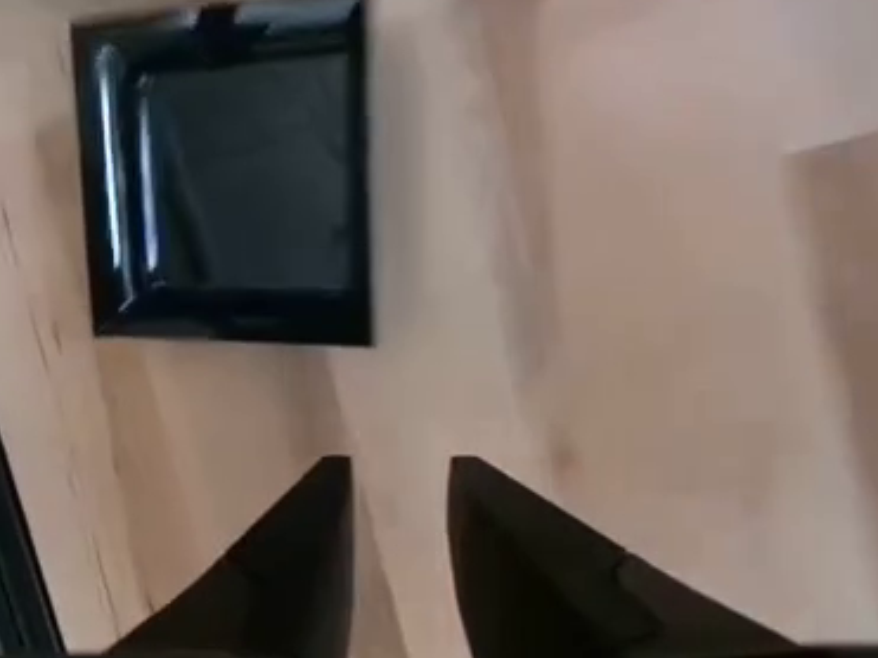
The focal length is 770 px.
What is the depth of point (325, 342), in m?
0.14
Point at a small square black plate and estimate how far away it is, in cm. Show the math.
Pixel: (218, 84)
Endpoints: (218, 3), (224, 336)
Size in the image = √((224 − 218)² + (336 − 3)²) = 333 px
True size ≈ 6.2 cm
Distance from the camera = focal length × true size / size in the image = 770 × 6.2 / 333 = 14.3 cm
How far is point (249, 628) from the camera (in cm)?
6.0
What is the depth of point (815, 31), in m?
0.12
